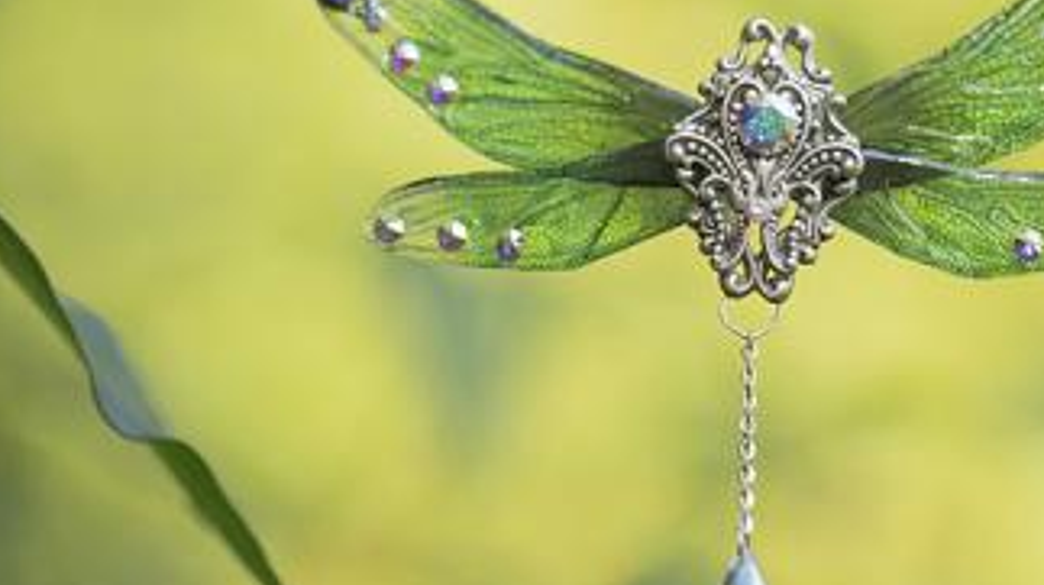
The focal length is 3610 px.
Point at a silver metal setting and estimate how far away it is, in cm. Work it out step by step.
Location: (764, 159)
Endpoints: (754, 292), (774, 27)
Span in pixels = sqrt((774 - 754)**2 + (292 - 27)**2) = 266 px
True span ~ 2.5 cm
Depth = focal length * true span / span in pixels = 3610 * 2.5 / 266 = 33.9 cm
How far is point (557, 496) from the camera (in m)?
0.440
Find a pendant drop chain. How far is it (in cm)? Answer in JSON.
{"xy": [745, 570], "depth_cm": 34.1}
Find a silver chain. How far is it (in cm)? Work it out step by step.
Location: (748, 447)
Endpoints: (741, 554), (748, 337)
Span in pixels = sqrt((748 - 741)**2 + (554 - 337)**2) = 217 px
True span ~ 2.1 cm
Depth = focal length * true span / span in pixels = 3610 * 2.1 / 217 = 34.9 cm
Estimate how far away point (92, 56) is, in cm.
42.6
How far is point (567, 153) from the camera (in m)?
0.347
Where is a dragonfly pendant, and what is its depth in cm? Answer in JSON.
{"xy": [767, 134], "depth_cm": 33.5}
